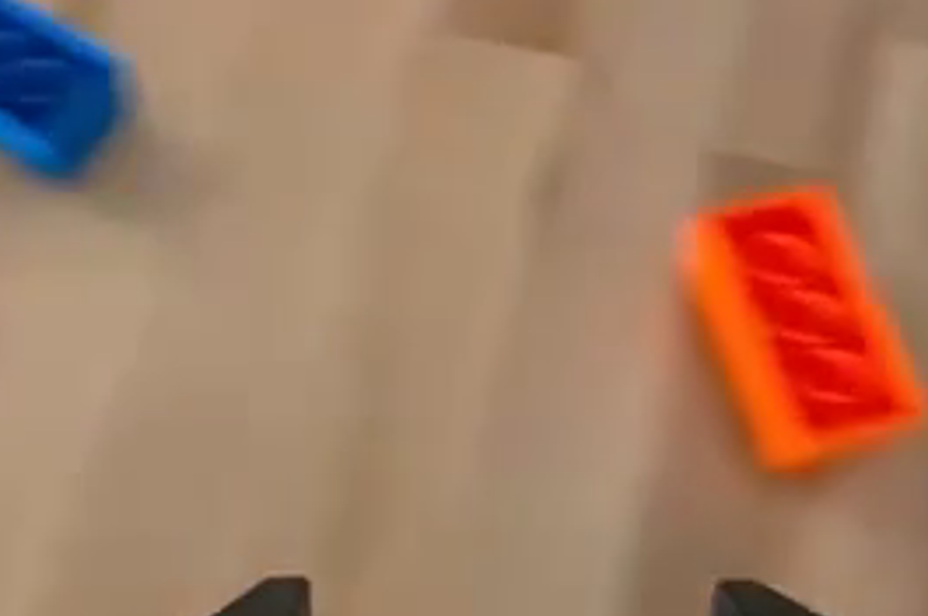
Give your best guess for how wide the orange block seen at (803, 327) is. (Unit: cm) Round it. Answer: 4 cm
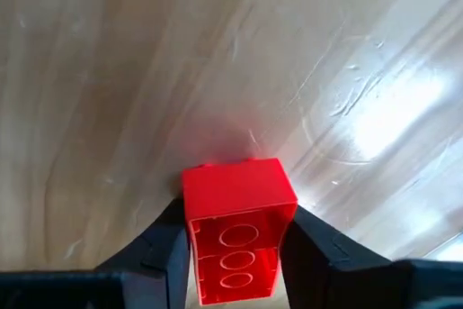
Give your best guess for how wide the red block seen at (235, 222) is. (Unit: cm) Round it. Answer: 3 cm
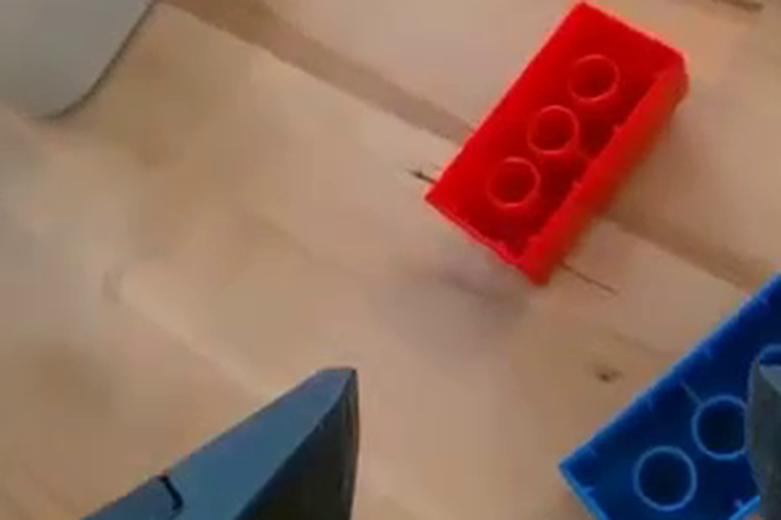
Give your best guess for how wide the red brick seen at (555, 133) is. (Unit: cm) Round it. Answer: 4 cm
